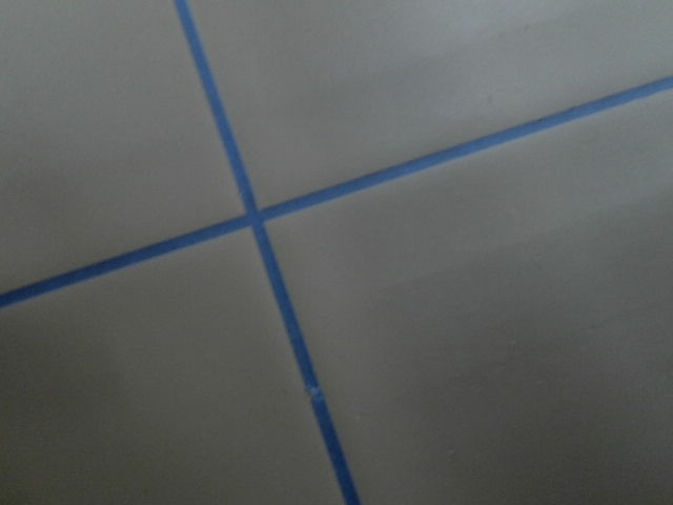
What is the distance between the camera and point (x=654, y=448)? About 344 mm.
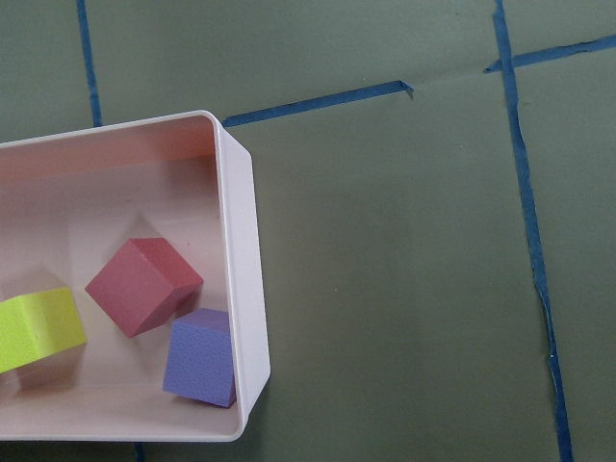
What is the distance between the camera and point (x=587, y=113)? About 371 mm.
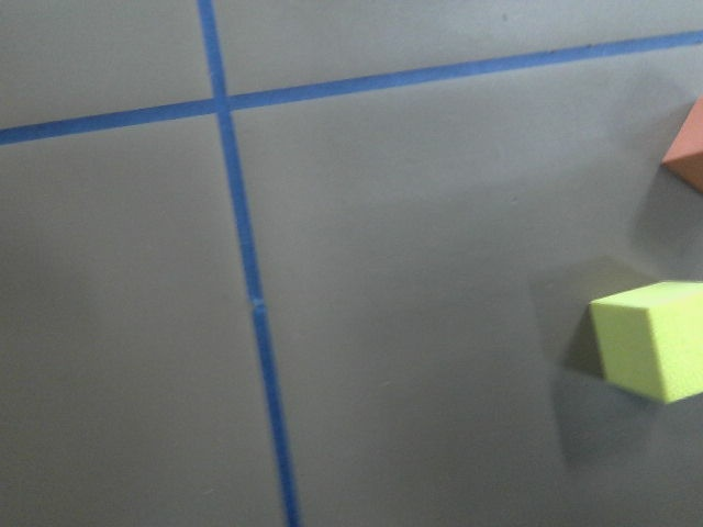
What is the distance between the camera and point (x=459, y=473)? About 354 mm.
